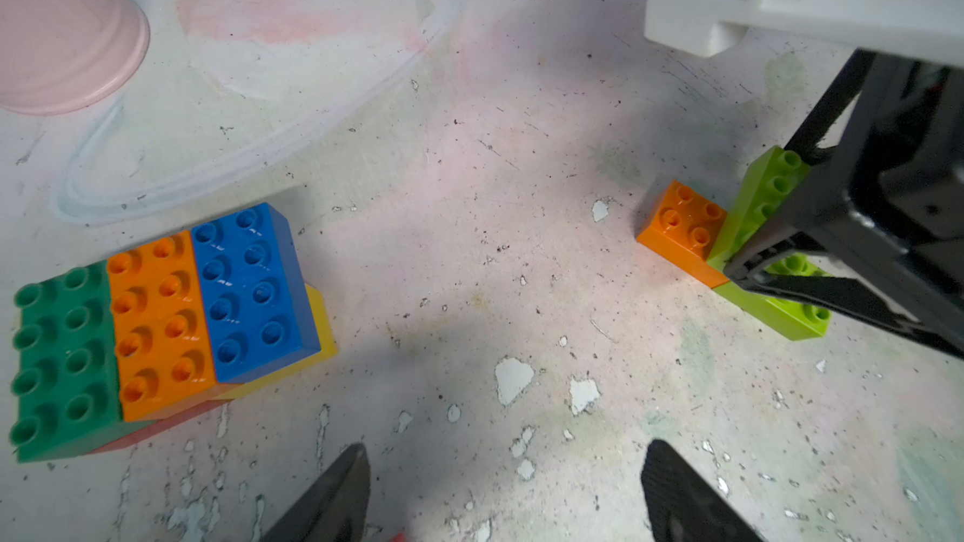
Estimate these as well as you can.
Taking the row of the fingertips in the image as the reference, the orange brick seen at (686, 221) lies above it.
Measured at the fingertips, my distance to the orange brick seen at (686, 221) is 5.6 inches.
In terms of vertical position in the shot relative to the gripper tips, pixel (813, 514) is further down.
